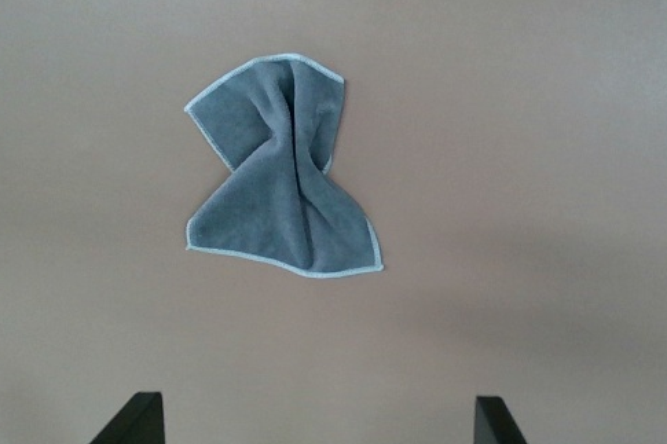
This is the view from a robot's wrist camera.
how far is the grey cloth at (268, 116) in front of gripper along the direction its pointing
39.8 cm
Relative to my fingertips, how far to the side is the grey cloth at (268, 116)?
left 7.8 cm
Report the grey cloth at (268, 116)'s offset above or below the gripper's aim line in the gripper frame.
up 11.5 cm
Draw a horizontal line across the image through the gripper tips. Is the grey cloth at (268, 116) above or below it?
above
